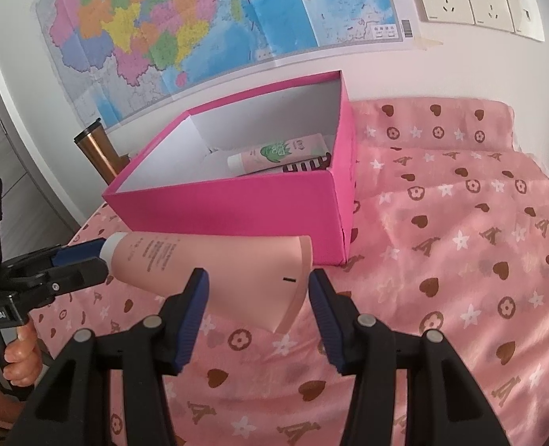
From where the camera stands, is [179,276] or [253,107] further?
[253,107]

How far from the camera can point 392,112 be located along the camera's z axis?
0.31 m

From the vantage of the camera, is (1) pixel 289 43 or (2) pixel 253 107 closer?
(1) pixel 289 43

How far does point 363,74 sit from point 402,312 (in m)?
0.33

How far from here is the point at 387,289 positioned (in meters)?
0.18

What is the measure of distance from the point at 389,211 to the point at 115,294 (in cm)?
35.4

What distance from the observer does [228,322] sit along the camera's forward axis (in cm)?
20.9

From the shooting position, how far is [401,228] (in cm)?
22.1

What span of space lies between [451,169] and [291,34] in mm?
298

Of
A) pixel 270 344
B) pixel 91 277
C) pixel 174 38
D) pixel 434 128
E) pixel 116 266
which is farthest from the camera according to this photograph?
pixel 174 38

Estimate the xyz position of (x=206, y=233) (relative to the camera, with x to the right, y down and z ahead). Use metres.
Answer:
(-0.069, 0.011, 0.243)

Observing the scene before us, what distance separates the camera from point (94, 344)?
58 mm

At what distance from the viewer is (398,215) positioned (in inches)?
9.13

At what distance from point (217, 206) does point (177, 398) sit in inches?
6.90

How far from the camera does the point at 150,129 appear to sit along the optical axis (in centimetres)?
52.3

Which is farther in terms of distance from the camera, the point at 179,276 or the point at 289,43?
the point at 289,43

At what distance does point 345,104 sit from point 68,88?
834 mm

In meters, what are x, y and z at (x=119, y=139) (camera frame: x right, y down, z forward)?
(-0.453, -0.244, 0.588)

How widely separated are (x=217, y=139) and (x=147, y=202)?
25.2 cm

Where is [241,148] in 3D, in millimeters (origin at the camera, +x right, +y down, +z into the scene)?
(-59, -138, 438)

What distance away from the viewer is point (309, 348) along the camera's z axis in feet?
0.56

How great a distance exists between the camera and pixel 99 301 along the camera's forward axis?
0.27m

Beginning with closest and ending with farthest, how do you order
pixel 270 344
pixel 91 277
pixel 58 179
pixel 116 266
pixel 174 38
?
1. pixel 91 277
2. pixel 116 266
3. pixel 270 344
4. pixel 174 38
5. pixel 58 179
